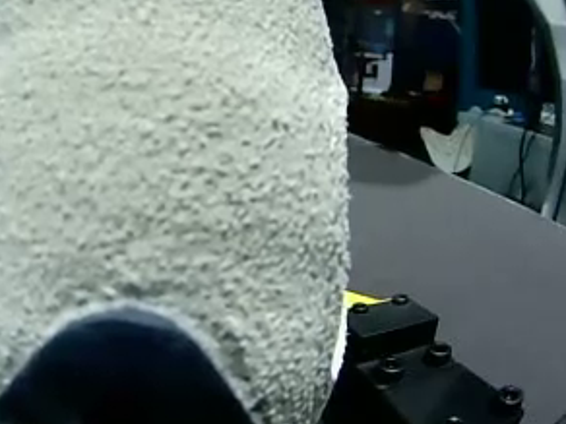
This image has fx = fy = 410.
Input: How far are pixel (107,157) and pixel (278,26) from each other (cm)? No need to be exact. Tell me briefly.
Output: Around 3 cm, point to point.
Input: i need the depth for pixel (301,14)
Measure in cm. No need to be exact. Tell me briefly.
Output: 6 cm.
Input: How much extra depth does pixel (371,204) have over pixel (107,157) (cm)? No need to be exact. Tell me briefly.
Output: My estimate is 26 cm.
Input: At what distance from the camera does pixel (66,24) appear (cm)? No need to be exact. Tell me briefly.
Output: Estimated at 5 cm.
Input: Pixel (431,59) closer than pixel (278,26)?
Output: no
